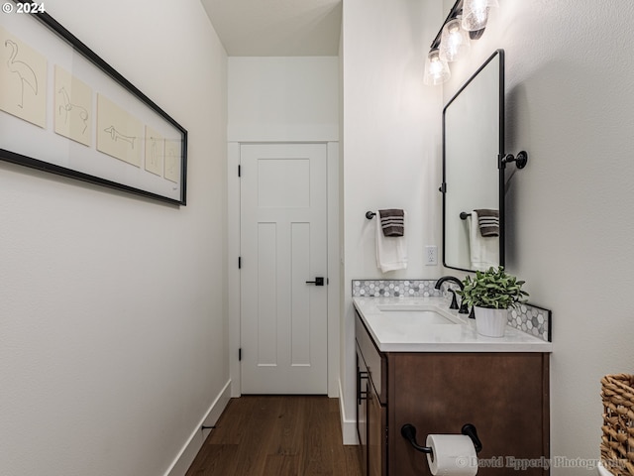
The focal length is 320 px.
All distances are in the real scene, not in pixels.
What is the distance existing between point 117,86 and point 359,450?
7.10 feet

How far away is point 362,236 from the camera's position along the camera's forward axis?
2037mm

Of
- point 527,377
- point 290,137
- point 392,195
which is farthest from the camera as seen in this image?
point 290,137

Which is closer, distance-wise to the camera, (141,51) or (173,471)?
(141,51)

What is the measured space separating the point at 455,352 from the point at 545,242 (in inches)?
19.6

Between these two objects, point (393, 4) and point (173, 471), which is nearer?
point (173, 471)

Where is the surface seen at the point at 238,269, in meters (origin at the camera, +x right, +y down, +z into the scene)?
(-0.65, 0.26, 2.69)

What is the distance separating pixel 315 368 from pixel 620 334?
7.09 feet

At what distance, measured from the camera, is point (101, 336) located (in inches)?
43.6

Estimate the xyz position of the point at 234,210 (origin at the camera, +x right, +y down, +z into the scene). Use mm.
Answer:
(-681, -224, 2672)

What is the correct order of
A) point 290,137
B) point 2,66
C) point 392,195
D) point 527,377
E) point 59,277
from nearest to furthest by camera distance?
point 2,66, point 59,277, point 527,377, point 392,195, point 290,137

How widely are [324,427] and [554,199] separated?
195cm

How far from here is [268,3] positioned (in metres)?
2.08

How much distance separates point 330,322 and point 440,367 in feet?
5.27

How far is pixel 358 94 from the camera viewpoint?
204 centimetres

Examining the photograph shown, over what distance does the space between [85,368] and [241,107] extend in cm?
222

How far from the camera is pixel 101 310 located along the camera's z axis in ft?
3.65

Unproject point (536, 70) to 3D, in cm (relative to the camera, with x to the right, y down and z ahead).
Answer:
(80, -61, 118)

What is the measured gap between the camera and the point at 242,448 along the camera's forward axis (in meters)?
1.98

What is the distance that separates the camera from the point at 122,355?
4.02 feet

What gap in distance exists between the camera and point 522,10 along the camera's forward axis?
1.26m

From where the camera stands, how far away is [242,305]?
2.69 m
